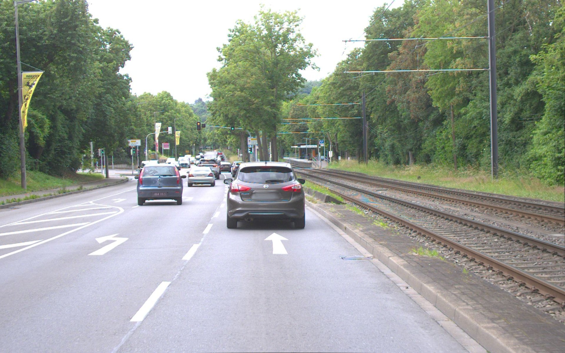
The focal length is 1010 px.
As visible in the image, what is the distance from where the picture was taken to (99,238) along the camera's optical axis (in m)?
20.0

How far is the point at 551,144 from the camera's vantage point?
1778 inches

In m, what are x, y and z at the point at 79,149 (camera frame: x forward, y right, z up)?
(79.82, -15.95, 1.85)

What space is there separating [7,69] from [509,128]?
28672 mm

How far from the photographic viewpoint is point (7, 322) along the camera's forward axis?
9820 millimetres

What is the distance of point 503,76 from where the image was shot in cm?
5072

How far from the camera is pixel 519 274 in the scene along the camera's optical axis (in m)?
13.9

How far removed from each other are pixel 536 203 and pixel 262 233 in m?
14.7

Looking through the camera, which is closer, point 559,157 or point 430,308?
point 430,308

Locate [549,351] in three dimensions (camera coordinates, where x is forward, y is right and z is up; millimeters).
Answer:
(7396, 1972, -1303)

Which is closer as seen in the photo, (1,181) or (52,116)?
(1,181)

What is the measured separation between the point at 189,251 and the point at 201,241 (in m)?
2.20

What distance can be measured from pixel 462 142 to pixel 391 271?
51.4 m

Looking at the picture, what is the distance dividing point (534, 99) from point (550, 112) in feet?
4.65

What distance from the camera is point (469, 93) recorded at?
6034 centimetres

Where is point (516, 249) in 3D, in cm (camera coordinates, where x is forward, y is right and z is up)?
(1869, 436, -141)

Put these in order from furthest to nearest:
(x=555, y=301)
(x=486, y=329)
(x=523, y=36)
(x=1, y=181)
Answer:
(x=1, y=181)
(x=523, y=36)
(x=555, y=301)
(x=486, y=329)

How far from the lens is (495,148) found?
58.4 meters

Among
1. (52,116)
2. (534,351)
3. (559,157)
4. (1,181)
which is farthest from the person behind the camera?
(52,116)

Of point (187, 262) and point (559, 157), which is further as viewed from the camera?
point (559, 157)

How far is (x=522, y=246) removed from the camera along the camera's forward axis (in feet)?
62.5

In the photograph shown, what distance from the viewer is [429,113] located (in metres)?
72.0

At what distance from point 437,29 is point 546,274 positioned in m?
47.6
